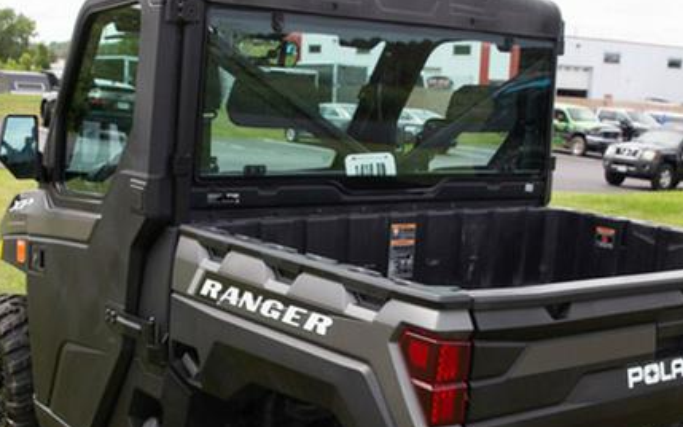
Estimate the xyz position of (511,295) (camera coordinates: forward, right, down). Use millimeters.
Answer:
(2395, 419, 202)

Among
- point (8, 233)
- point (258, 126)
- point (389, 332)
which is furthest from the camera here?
point (8, 233)

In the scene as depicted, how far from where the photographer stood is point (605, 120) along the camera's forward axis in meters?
33.4

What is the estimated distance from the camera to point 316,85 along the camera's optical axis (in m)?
3.62

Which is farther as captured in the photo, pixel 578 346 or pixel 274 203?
pixel 274 203

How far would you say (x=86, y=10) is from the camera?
3.78 m

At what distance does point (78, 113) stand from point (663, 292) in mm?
2361

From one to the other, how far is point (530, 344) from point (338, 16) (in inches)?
62.3

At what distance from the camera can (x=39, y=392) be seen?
4.11 meters

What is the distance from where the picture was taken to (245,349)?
9.34 feet

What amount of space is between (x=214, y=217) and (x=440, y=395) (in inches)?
53.1

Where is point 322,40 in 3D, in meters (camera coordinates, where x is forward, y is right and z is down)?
(3.55, -0.07, -0.62)

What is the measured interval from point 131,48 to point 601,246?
205cm

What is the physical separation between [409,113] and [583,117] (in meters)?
29.0

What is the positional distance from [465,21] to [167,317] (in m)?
1.62

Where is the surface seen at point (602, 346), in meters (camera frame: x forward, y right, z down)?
(2.59, 0.70, 0.36)

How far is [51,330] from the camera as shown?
395 cm

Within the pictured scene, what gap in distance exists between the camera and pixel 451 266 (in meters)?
4.00

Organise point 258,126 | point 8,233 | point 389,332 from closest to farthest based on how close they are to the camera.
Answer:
point 389,332 < point 258,126 < point 8,233

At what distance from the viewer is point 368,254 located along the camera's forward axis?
3.75 metres

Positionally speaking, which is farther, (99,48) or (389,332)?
(99,48)

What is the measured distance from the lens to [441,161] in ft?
13.2
